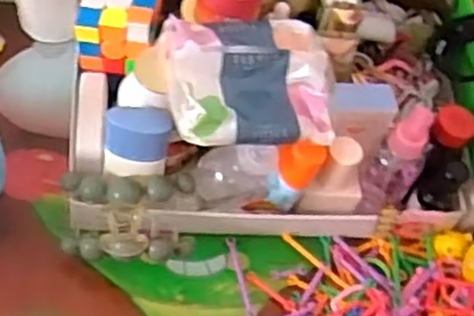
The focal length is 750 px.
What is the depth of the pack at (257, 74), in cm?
51.0
